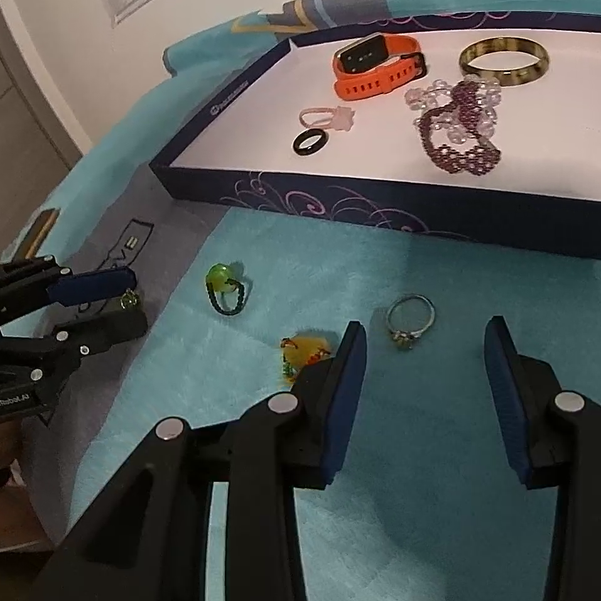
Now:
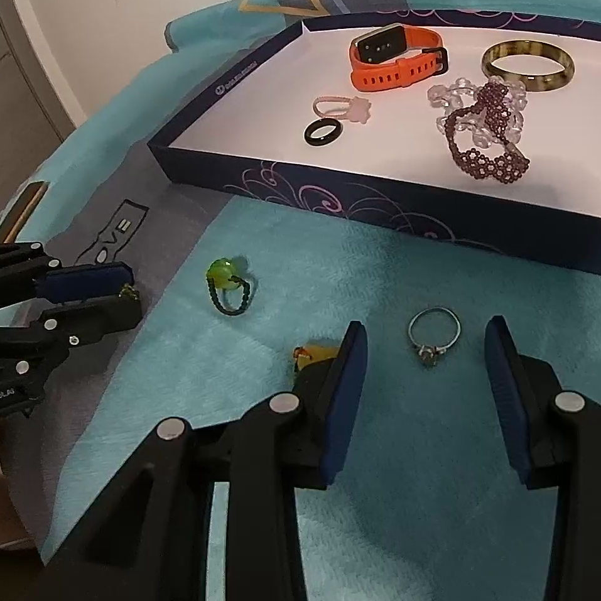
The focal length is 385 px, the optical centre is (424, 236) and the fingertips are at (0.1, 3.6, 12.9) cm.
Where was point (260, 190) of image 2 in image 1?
[252, 200]
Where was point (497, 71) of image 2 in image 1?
[473, 69]
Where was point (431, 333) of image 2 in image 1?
[407, 320]
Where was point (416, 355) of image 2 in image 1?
[392, 340]
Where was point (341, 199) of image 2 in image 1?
[324, 202]
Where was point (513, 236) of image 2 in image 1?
[480, 223]
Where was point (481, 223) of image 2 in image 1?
[453, 213]
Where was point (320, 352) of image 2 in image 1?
[307, 344]
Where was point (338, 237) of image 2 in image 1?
[323, 237]
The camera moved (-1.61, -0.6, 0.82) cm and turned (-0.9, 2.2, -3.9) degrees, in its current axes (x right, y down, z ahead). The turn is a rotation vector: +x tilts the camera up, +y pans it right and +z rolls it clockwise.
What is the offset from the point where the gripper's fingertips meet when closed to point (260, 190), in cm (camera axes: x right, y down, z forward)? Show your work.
In image 1: (252, 200)
Lens distortion: too large to triangulate
Estimated depth ≈ 17.7 cm
Right of the camera ≈ -8.1 cm
Down from the camera ≈ -2.3 cm
Offset = (right, down, depth) − fingertips = (-8.1, -2.3, 17.7) − (0.1, 3.6, 12.9) = (-8.2, -5.9, 4.8) cm
Between the fingers? no
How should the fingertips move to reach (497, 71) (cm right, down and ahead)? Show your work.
In image 1: (473, 69)
Lens distortion: too large to triangulate
Estimated depth ≈ 21.7 cm
Right of the camera ≈ 4.5 cm
Down from the camera ≈ -10.1 cm
Offset = (right, down, depth) − fingertips = (4.5, -10.1, 21.7) − (0.1, 3.6, 12.9) = (4.4, -13.7, 8.8) cm
Between the fingers? no
